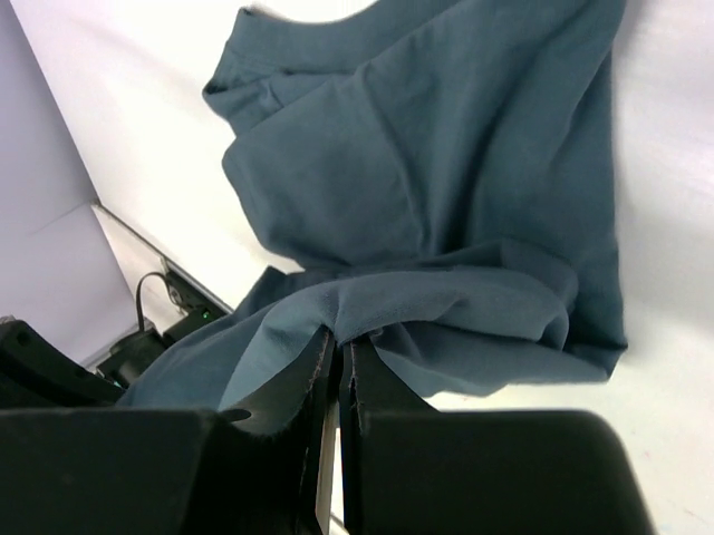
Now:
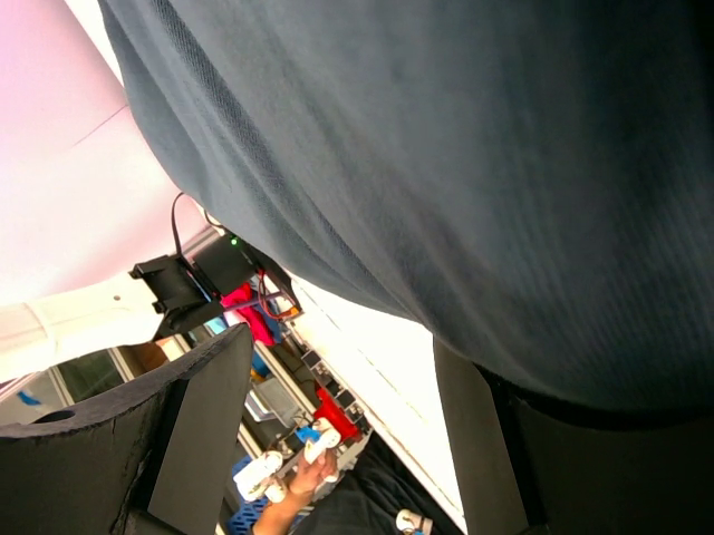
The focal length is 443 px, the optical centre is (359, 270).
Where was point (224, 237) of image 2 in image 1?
[203, 307]
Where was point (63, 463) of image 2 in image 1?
on the gripper
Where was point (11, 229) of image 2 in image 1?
out of view
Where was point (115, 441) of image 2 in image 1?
on the gripper
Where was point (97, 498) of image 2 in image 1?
on the gripper
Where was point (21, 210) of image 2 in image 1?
out of view
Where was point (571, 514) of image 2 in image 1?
on the gripper
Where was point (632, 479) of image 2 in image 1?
on the gripper
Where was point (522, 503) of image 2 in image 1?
on the gripper
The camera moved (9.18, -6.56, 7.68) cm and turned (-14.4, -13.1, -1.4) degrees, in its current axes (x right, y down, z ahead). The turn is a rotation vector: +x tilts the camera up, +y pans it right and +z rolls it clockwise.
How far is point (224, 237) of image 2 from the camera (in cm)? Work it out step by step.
Same point in image 1: (203, 307)
Lens distortion: small
Without the rotation = (203, 307) rotated by (14.4, 13.1, 1.4) degrees = (310, 193)
Parallax in x = 310 - 224 = 86 px
Pixels from centre = 310 - 359 = -49 px
Depth = (focal length · move right - pixels from centre · move ahead) / parallax = (443 · 9.18 - (-49) · 7.68) / 86 = (4066.74 - (-376.32)) / 86 = 4443.06 / 86 = 51.7 cm
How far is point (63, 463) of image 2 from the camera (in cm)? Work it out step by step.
Same point in image 1: it moves with the camera, so can't triangulate
Depth by eye ≈ 5.4 cm
